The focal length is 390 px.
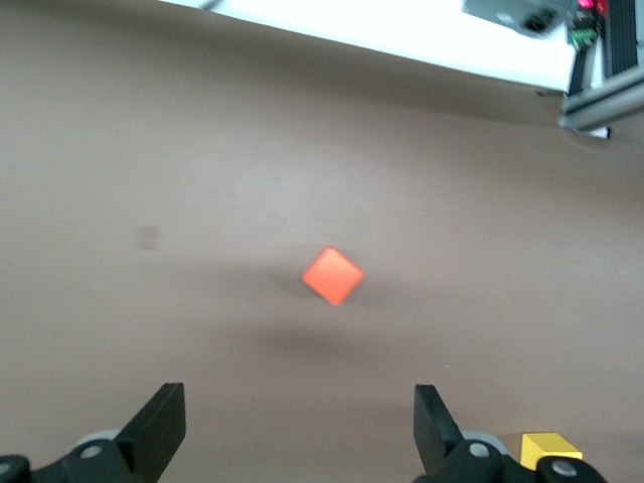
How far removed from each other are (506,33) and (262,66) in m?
0.314

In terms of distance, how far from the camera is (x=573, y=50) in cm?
50.0

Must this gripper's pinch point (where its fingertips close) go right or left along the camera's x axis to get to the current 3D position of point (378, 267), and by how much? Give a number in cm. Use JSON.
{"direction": "right", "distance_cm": 7.8}

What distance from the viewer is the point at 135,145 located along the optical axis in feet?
1.532

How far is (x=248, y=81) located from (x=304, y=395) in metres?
0.399

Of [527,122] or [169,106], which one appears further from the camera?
[527,122]

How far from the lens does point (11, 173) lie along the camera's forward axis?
45.9cm

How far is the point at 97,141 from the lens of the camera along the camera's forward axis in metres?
0.464

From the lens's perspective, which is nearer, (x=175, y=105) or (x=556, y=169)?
(x=175, y=105)

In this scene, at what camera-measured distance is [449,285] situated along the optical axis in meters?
0.501

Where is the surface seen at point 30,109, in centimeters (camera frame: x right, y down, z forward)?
(-34.8, -16.2, 45.7)

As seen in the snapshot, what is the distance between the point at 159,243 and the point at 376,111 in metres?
0.313

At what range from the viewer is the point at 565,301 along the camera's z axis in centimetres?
51.2

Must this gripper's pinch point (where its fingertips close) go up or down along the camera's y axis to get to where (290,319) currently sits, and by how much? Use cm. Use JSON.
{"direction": "down", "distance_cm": 3.0}

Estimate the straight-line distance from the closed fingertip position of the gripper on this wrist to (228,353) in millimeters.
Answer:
349

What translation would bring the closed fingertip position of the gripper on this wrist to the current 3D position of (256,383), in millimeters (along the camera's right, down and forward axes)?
(-77, 112, 328)

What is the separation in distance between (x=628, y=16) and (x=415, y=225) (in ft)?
1.152

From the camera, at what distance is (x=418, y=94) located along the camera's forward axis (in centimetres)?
48.7

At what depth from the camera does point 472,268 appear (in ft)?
1.647

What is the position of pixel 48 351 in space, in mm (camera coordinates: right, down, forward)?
(-338, 130, 473)

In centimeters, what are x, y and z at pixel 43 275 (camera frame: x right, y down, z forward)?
(-34.1, 3.6, 46.8)

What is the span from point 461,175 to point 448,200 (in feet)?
0.118

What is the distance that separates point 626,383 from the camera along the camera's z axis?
52.3cm

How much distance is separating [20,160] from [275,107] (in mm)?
309
